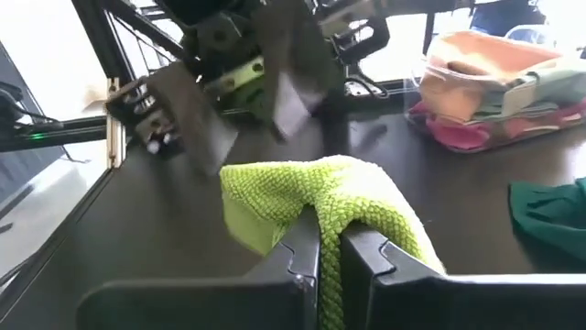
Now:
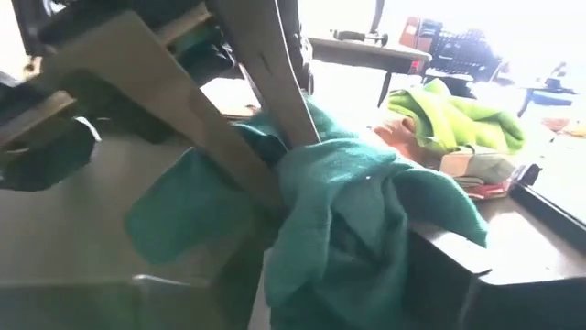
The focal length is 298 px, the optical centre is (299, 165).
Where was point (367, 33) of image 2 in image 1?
out of view
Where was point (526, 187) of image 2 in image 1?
out of view
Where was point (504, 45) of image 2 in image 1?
out of view
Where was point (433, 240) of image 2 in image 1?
on the gripper
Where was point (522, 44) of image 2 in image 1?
out of view
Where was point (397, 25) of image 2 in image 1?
out of view
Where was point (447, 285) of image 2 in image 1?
on the gripper
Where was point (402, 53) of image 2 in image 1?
out of view
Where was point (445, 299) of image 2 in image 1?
on the gripper
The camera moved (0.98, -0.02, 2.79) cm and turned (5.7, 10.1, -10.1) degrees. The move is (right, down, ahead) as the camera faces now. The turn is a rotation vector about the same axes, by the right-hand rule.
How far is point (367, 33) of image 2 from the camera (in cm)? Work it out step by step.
In image 1: out of view, so can't triangulate
Depth by eye ≈ 92.1 cm
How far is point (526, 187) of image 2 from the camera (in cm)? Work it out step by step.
In image 1: out of view, so can't triangulate
Depth by eye ≈ 45.8 cm
